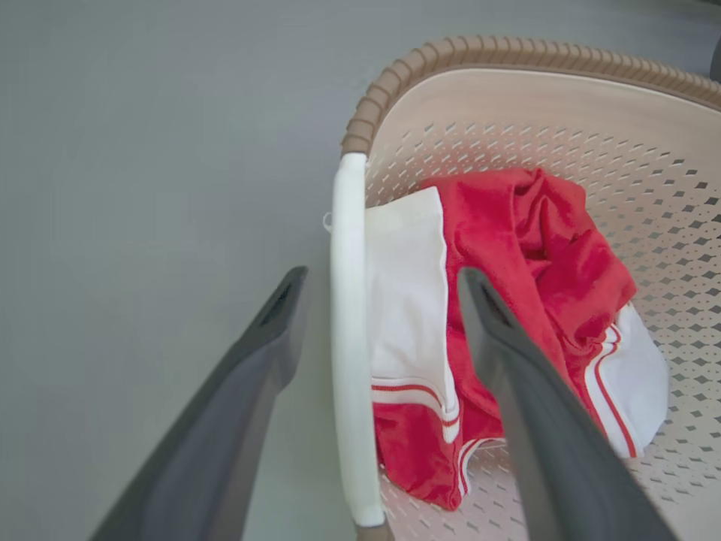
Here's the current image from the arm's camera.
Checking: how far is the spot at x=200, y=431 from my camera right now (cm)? 6.6
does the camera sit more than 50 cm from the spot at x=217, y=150 no
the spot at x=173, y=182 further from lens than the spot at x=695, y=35 no
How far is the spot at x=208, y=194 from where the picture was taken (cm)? 25.8
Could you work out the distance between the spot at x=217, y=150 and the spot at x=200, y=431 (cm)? 24.0
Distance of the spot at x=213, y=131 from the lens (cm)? 26.4
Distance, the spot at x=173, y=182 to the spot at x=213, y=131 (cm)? 4.6
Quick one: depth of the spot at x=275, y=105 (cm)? 27.1
